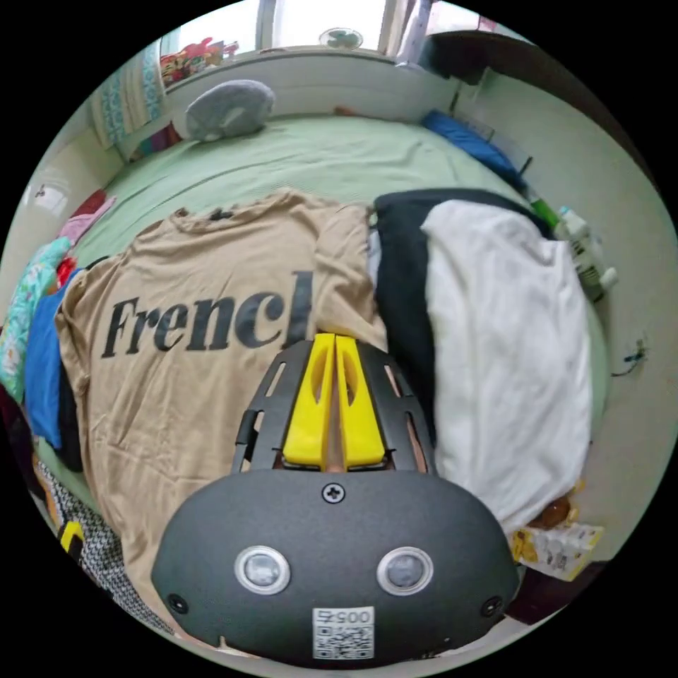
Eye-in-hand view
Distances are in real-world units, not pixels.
How long would a straight line from the spot at pixel [267, 250] to the spot at pixel [477, 210] be?
It comes to 261 millimeters.
depth from camera for the spot at pixel [244, 236]
Looks like 260 millimeters.
How far does the camera sit from the spot at pixel [232, 190]?
Looks like 305 millimeters.
How far off is the spot at pixel [477, 210] from whoever took this picture?
135 millimeters, roughly.
How much distance separates the camera from the spot at pixel [267, 250]?
Estimated at 251 millimeters.
Please determine how far apart the spot at pixel [263, 274] and the spot at pixel [248, 270] are.
Straight line: 24 millimeters.
So is the spot at pixel [248, 270] further from the camera than 200 millimeters, would you say? Reply YES or NO.
YES
i need the depth for the spot at pixel [263, 274]
Roughly 236 millimeters from the viewpoint.
